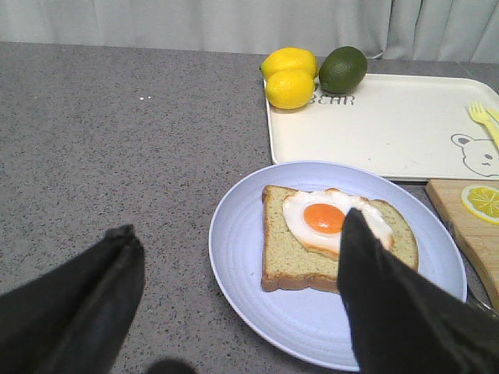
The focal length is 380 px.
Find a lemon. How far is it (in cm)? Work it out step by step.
Location: (290, 87)
Edges: (265, 88), (313, 88)
Size in the image = 313 − 265 = 48 px
Actual size ≈ 7.0 cm
Distance from the camera = focal length × actual size / size in the image = 380 × 7.0 / 48 = 55.4 cm
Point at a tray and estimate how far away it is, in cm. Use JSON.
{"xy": [402, 128], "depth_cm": 55.0}
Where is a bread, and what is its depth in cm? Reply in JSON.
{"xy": [291, 268], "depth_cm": 32.9}
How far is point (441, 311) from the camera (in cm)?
7.4
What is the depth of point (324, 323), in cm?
31.6
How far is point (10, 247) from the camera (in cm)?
35.8
